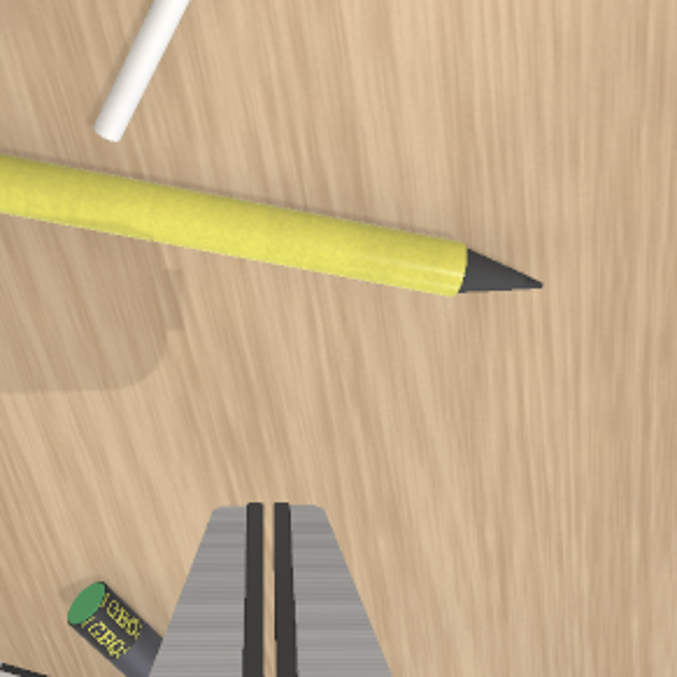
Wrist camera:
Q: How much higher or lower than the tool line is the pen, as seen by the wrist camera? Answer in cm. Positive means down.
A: -1.9
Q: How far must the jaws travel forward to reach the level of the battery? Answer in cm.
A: 4.6
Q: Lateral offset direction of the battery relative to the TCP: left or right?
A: left
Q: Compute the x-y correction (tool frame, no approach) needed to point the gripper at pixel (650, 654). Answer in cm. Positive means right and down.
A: 8.3, 8.5
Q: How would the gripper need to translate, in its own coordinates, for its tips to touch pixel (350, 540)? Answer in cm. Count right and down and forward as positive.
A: 1.7, 5.4, 5.4
